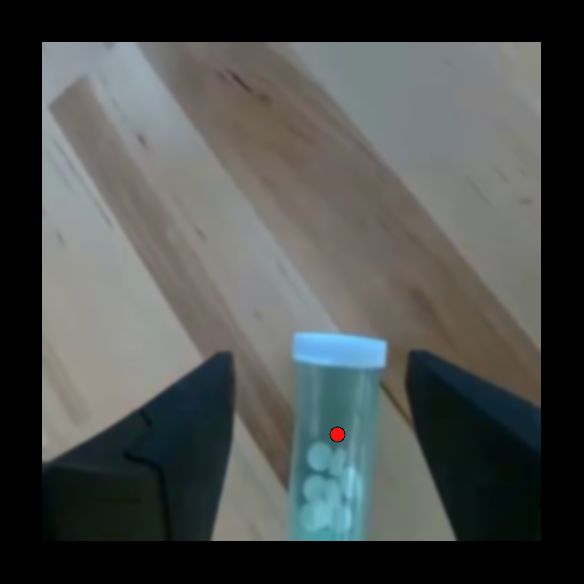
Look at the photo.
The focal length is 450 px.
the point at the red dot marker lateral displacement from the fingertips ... 5 mm to the right
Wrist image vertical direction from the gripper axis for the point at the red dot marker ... down
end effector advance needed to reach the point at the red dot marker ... 17 mm
